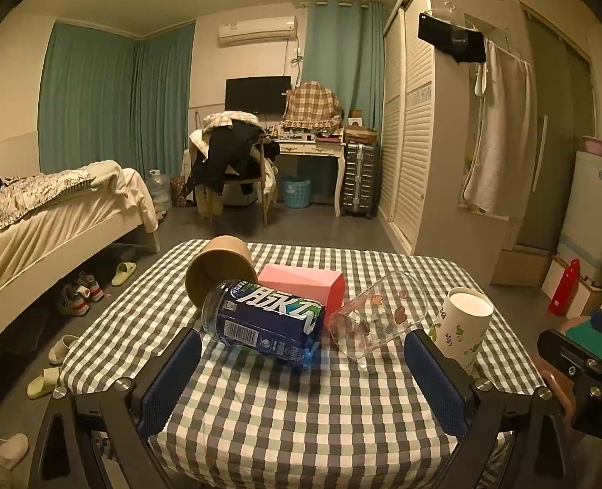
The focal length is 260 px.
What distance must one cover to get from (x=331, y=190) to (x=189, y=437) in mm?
2619

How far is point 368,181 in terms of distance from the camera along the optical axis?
2268mm

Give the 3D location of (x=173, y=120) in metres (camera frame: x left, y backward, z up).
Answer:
(1.623, -2.706, 1.608)

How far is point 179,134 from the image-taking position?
2.772 metres

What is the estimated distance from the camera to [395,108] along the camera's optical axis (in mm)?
1876

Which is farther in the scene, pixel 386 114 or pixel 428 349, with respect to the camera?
pixel 386 114

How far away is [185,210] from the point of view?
2.495 m

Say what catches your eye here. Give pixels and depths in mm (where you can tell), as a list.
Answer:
- brown paper cup (220, 267): 290 mm
- clear glass (378, 315)
- blue bottle (263, 322): 209 mm
- pink box (301, 288): 273 mm
- bed (41, 219)

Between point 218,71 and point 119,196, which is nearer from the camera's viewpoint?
point 119,196

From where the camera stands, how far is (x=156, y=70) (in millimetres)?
2427

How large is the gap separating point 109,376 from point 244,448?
0.158 m

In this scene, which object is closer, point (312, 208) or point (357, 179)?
point (357, 179)

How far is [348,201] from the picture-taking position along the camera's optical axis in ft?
7.795

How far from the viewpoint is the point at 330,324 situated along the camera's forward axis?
0.249 m

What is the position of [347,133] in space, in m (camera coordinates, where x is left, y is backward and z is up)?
(-0.429, -2.191, 1.034)

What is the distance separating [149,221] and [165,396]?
64.36 inches

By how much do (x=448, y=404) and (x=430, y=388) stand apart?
1.5 centimetres

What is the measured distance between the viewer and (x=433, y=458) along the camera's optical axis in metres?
0.129
